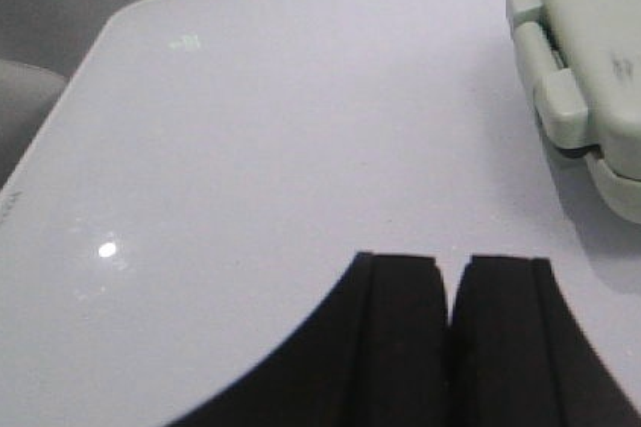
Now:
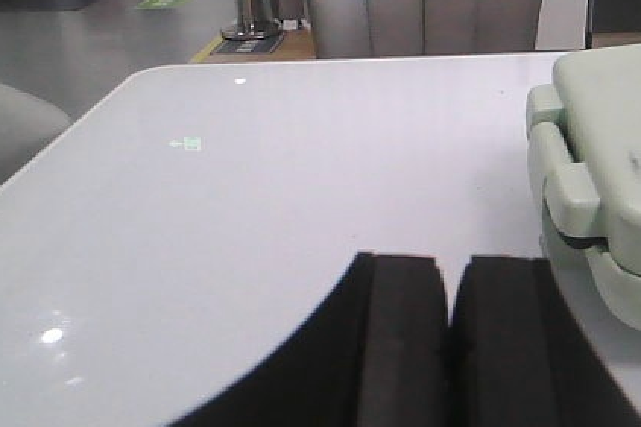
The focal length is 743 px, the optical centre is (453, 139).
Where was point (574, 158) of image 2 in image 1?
[561, 61]
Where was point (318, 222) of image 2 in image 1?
[325, 153]
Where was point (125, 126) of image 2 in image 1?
[118, 78]
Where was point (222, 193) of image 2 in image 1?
[228, 137]
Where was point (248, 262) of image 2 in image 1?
[267, 207]
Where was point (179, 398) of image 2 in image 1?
[233, 356]
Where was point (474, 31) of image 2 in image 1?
out of view
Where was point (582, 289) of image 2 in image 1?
[586, 183]
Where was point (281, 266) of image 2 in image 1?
[299, 207]
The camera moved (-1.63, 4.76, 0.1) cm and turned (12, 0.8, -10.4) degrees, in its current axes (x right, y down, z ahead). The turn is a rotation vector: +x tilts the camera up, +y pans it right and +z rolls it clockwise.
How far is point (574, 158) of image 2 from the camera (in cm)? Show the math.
In image 1: (561, 61)
Lens distortion: small
With the camera's turn undone = (561, 61) rotated by (-12, -0.8, 10.4) degrees = (549, 236)
Shift in y = 236 - 158 = 78 px
Pixels from centre = 236 - 139 = 97 px
Depth = (focal length * move down - pixels from centre * move ahead) / shift = (743 * 4.76 - 97 * 0.1) / 78 = (3536.68 - 9.7) / 78 = 3526.98 / 78 = 45.2 cm
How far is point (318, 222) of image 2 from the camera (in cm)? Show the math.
In image 1: (325, 153)
Lens distortion: small
With the camera's turn undone = (325, 153) rotated by (-12, -0.8, 10.4) degrees = (296, 286)
Shift in y = 286 - 222 = 64 px
Pixels from centre = 286 - 139 = 147 px
Depth = (focal length * move down - pixels from centre * move ahead) / shift = (743 * 4.76 - 147 * 0.1) / 64 = (3536.68 - 14.7) / 64 = 3521.98 / 64 = 55.0 cm
